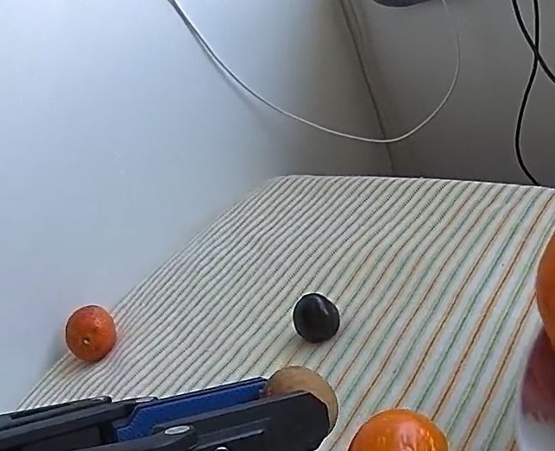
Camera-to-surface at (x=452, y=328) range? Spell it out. Twenty-four centimetres.
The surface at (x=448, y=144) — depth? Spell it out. Fifty-six centimetres.
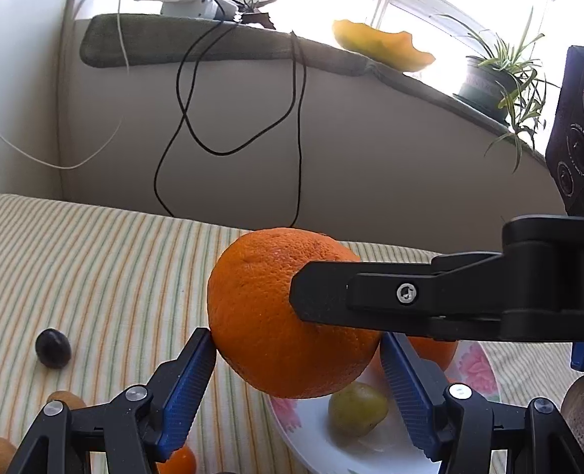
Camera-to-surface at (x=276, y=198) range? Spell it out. Forty-nine centimetres.
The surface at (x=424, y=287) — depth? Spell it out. Six centimetres.
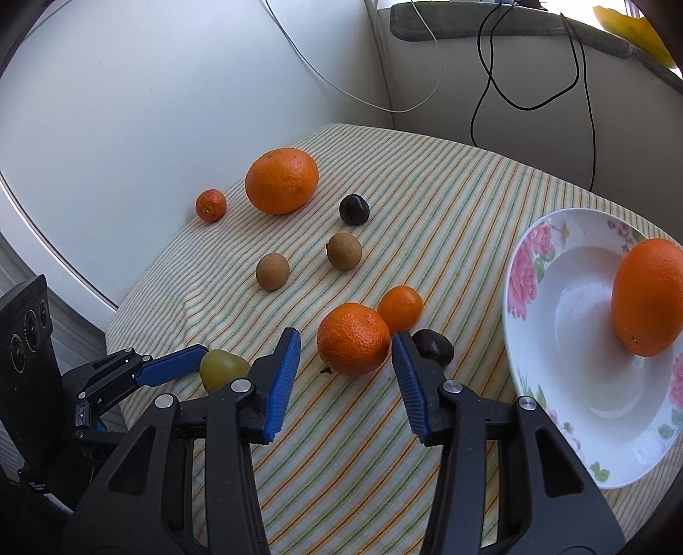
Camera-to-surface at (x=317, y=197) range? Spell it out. Twenty-five centimetres.
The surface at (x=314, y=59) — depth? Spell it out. Thirty centimetres.
